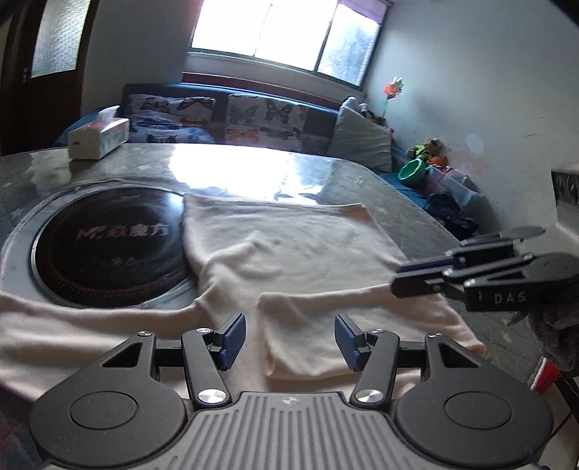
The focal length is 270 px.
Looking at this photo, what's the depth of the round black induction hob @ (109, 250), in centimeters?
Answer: 23.4cm
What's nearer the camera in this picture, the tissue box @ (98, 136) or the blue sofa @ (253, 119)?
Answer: The tissue box
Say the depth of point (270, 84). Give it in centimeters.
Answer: 211.9cm
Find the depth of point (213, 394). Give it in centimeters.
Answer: 6.2cm
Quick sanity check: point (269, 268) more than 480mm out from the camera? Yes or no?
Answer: No
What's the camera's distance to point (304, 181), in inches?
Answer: 20.2in
